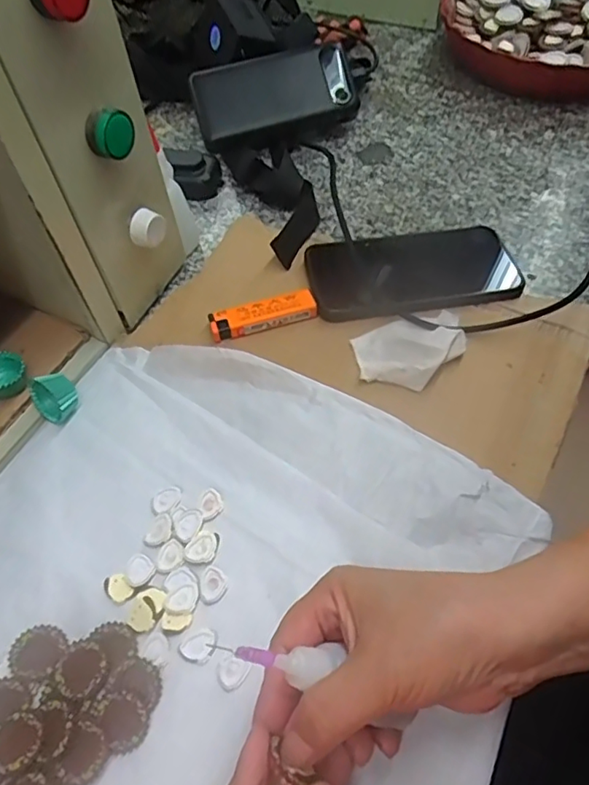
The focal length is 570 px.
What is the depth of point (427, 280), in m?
0.456
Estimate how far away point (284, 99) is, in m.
0.551
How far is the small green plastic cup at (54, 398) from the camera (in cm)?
38.2
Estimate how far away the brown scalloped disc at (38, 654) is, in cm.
30.1
